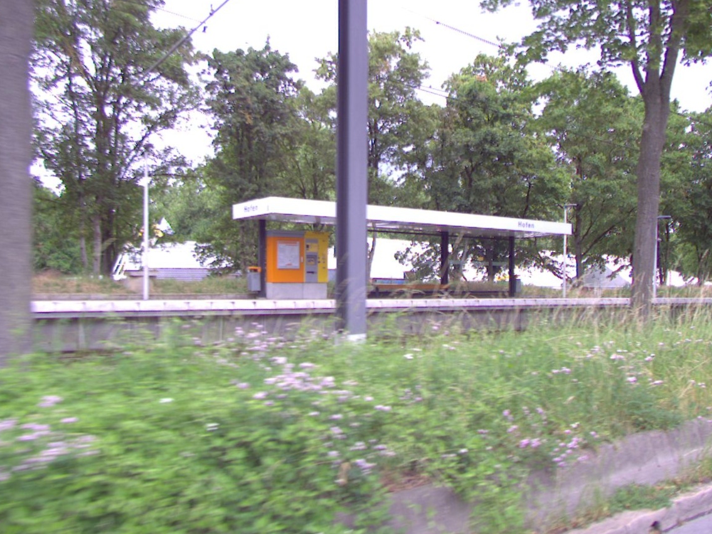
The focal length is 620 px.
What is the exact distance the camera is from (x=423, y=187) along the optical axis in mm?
28058

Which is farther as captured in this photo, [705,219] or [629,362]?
[705,219]

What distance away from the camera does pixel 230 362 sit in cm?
487

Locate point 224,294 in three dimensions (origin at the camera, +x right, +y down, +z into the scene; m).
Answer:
(-4.00, 0.81, 18.89)

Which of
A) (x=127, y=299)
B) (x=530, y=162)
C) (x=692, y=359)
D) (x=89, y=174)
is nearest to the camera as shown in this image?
(x=692, y=359)

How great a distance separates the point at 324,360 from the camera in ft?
15.5

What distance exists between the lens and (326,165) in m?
24.3

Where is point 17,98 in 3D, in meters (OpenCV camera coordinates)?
(-2.16, -1.03, 4.02)

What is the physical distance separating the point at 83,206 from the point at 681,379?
733 inches

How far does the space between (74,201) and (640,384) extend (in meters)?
18.7

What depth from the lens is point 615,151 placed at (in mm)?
34577

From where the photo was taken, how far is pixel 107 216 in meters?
21.8

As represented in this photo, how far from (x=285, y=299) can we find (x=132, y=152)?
33.8 feet

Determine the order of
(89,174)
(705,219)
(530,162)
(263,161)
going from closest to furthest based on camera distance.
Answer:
1. (89,174)
2. (263,161)
3. (530,162)
4. (705,219)

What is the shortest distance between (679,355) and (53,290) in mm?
15088

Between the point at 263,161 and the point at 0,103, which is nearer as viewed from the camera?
the point at 0,103

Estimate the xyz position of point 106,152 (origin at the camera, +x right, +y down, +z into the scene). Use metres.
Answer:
(-8.18, -3.58, 20.54)

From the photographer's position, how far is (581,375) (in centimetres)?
495

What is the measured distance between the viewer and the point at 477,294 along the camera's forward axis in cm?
2514

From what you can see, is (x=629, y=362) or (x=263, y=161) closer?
(x=629, y=362)

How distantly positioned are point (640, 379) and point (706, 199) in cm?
3749

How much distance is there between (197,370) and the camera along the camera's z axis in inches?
169

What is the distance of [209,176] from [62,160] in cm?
699
